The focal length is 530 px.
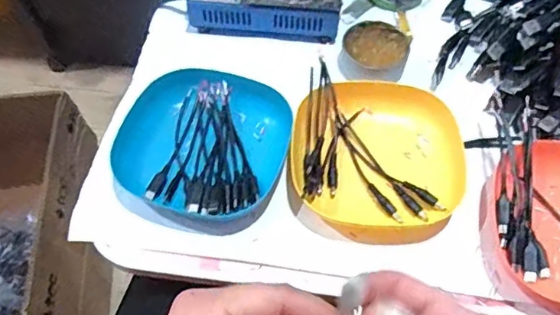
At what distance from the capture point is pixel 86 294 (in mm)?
803

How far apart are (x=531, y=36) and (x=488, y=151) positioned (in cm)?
11.0

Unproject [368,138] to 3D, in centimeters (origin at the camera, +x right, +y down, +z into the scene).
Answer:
(7.8, -1.7, 47.0)

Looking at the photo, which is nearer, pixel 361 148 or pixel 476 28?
pixel 361 148

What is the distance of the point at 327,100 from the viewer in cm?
47.0

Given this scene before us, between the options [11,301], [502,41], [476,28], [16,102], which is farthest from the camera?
[16,102]

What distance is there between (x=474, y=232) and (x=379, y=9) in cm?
25.7

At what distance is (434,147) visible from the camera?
0.466 meters

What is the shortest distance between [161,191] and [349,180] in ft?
0.512

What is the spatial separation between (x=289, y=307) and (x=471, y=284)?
0.214 meters

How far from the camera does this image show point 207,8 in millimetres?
524

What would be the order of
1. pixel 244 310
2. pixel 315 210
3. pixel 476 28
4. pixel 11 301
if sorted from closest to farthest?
pixel 244 310, pixel 315 210, pixel 476 28, pixel 11 301

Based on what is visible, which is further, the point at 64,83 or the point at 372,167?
the point at 64,83

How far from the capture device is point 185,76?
0.485 metres

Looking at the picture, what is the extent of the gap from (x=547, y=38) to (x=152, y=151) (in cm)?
36.1

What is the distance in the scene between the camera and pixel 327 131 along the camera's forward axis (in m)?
0.462

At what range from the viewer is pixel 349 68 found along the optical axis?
51.9 cm

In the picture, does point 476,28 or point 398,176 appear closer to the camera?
point 398,176

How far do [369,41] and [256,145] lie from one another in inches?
6.08

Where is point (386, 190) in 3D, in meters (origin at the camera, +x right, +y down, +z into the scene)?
(0.088, 0.028, 0.441)

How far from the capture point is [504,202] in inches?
16.32

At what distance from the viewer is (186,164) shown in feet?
1.489

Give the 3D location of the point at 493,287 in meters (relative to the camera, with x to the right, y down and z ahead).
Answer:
(0.161, 0.098, 0.402)
